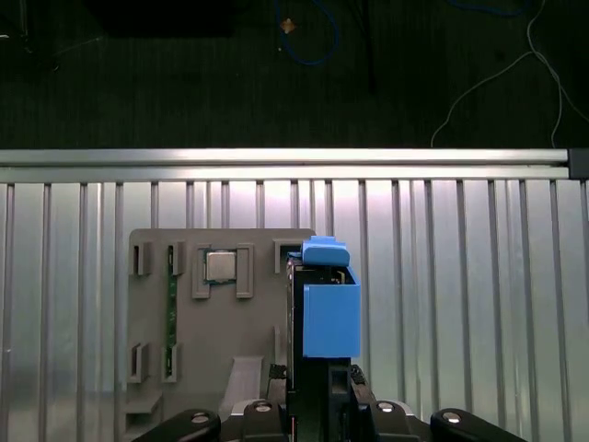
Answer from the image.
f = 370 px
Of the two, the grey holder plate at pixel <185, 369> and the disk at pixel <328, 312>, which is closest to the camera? The disk
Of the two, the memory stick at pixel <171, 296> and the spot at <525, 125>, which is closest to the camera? The memory stick at pixel <171, 296>
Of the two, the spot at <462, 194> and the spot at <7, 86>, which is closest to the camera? The spot at <462, 194>
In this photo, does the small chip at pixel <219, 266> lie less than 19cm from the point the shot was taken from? No
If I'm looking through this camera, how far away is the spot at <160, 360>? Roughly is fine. 39cm
